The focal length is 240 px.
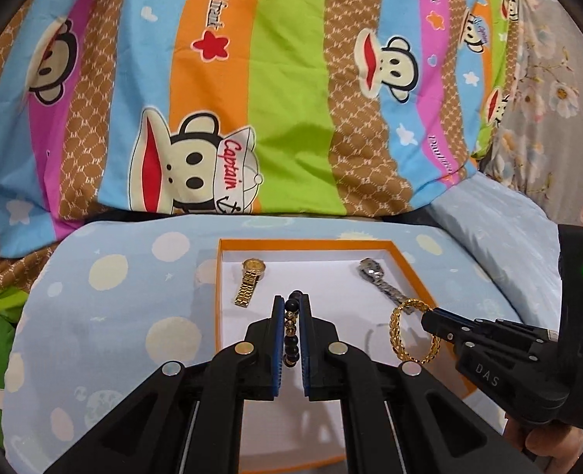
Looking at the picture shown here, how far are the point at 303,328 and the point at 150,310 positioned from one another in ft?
0.53

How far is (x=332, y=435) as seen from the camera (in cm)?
12.5

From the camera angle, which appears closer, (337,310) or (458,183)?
(337,310)

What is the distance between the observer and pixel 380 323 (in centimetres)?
21.2

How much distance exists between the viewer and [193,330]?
177 mm

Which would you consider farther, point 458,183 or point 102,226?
point 458,183

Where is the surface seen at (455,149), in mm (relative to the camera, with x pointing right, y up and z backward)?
(468, 251, -531)

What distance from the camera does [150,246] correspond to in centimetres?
23.9

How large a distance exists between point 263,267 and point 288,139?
0.24 meters

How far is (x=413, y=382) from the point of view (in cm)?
5.6

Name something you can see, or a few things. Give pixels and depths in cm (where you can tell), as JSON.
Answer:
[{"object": "striped cartoon-monkey quilt", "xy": [291, 104], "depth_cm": 35.5}, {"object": "gold metal-band wristwatch", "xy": [251, 281]}]

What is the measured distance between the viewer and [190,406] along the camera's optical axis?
0.195 feet

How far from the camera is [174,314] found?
184mm

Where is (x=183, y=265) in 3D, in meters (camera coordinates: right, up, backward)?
(-0.112, -0.030, -0.229)

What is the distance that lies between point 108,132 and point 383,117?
524 mm

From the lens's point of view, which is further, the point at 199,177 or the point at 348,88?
the point at 348,88

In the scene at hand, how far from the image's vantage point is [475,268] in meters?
0.31

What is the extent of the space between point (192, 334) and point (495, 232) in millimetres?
541
